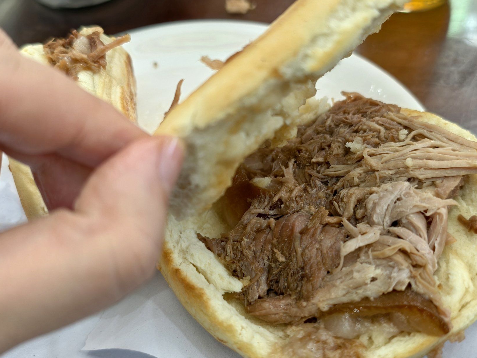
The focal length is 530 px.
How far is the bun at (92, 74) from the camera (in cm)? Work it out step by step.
Endpoints: (62, 38), (42, 216)
True size ≈ 6.8 cm
Size in the image = √((62 - 42)² + (216 - 38)²) = 179 px
Distance from the camera = focal length · true size / size in the image = 530 · 6.8 / 179 = 20.1 cm
